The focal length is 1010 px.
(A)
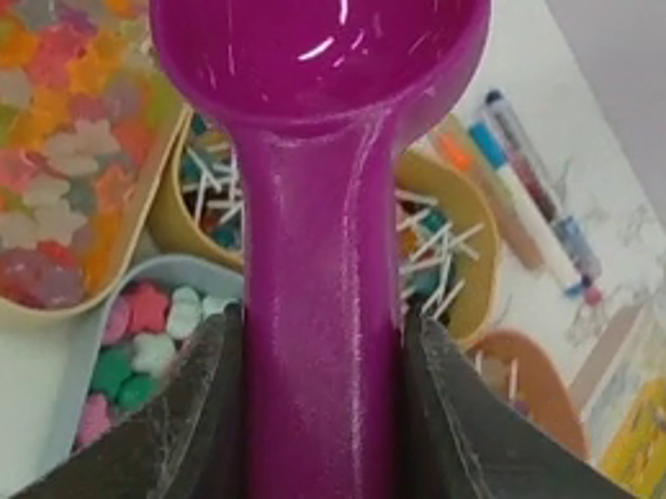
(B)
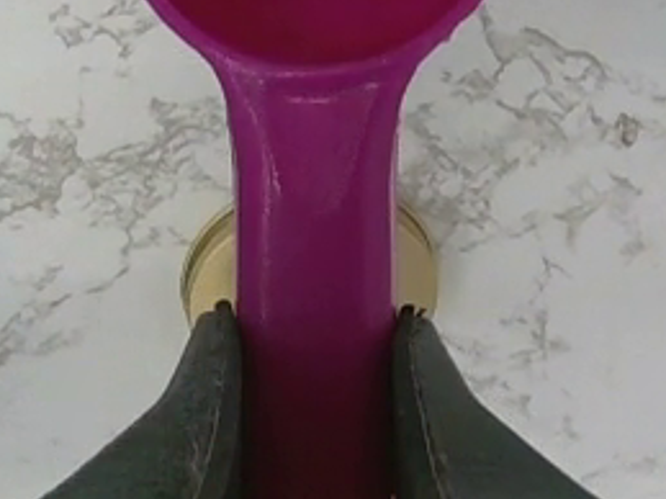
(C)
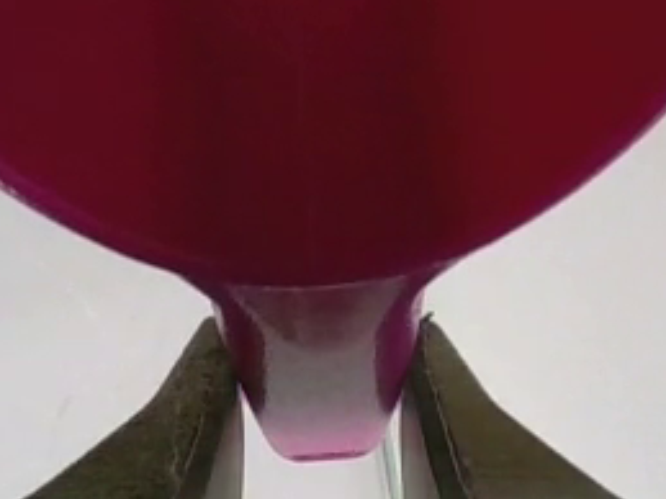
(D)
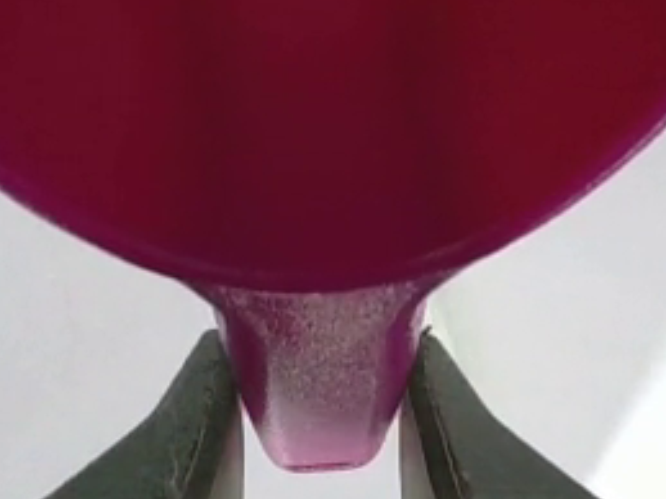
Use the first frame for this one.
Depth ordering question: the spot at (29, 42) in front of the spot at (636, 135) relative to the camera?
Yes

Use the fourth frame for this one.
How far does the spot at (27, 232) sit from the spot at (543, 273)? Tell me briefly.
About 33 cm.

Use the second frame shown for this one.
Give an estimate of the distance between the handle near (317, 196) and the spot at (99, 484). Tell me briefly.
About 6 cm.

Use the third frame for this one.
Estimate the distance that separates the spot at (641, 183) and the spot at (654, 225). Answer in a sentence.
It comes to 2 cm.

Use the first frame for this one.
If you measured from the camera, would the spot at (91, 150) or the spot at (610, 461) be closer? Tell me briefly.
Should be the spot at (91, 150).

